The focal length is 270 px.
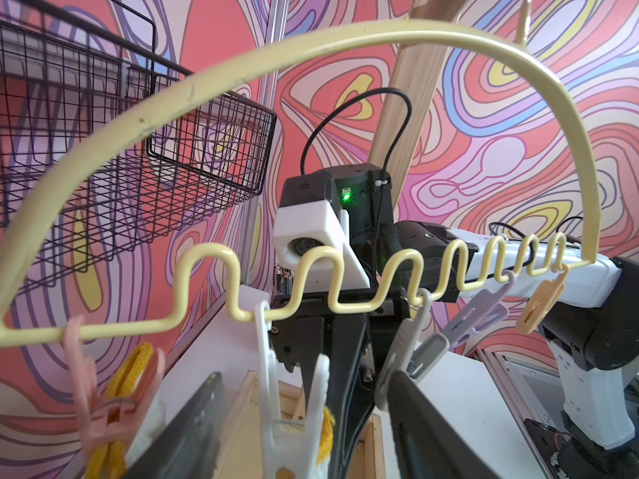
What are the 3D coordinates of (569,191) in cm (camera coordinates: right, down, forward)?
(56.7, -10.4, 63.6)

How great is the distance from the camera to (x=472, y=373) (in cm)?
69.4

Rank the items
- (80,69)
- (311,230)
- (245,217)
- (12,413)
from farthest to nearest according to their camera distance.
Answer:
(245,217) > (12,413) > (80,69) > (311,230)

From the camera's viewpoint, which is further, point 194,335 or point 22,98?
point 194,335

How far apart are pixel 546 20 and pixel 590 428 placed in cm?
68.8

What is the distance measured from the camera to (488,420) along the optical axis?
576 millimetres

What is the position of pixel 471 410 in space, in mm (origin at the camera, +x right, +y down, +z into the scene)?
(320, 338, 587)

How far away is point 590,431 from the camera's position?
0.44m

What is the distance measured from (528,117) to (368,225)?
58.2 centimetres

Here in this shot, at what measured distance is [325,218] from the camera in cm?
14.1

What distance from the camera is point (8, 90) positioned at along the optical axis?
202mm

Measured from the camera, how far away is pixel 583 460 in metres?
0.47

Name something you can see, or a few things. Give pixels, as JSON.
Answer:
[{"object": "white clip", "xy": [274, 393]}]

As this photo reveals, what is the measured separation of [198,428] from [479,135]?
0.73m

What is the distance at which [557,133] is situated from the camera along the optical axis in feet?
1.98

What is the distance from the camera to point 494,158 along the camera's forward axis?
63.5cm

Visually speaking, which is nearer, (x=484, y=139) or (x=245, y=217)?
(x=484, y=139)

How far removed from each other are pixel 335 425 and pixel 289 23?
741 mm
